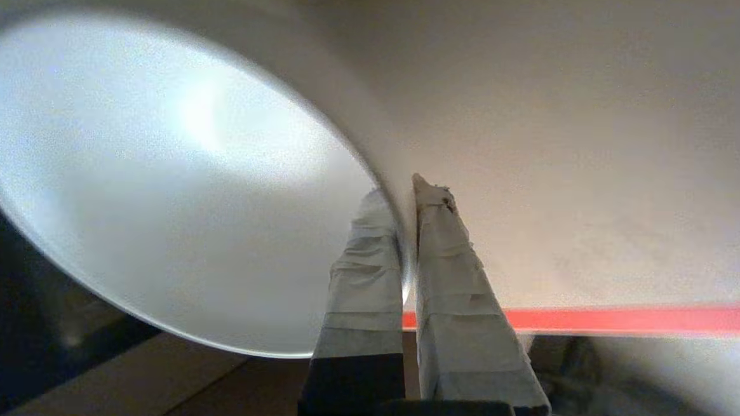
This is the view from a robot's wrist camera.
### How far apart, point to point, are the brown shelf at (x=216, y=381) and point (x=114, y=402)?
about 133 millimeters

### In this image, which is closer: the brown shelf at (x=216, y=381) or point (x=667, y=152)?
point (x=667, y=152)

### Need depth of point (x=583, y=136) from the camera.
about 141 millimeters

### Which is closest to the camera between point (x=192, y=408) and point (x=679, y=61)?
point (x=679, y=61)

